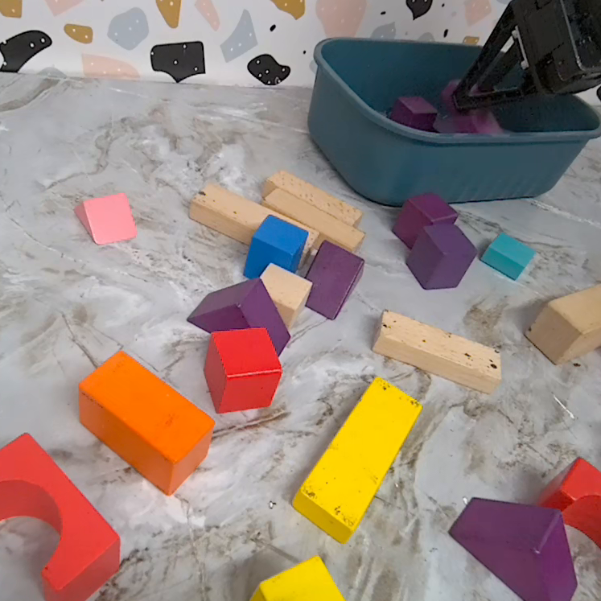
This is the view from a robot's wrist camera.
Suppose the small plain wooden cube at (579, 319) gets towed away from the yellow bar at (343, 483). Which side of the small plain wooden cube at (579, 319) is at the front, right or left? Return JSON. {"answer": "right"}
If a cover slid in from the right edge of the image, would the yellow bar be hidden before or after the small plain wooden cube at (579, 319)? Return JSON. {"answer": "after"}
Which of the small plain wooden cube at (579, 319) or the yellow bar survives longer if the picture is cropped downward from its top? Return JSON. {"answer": "the yellow bar"}
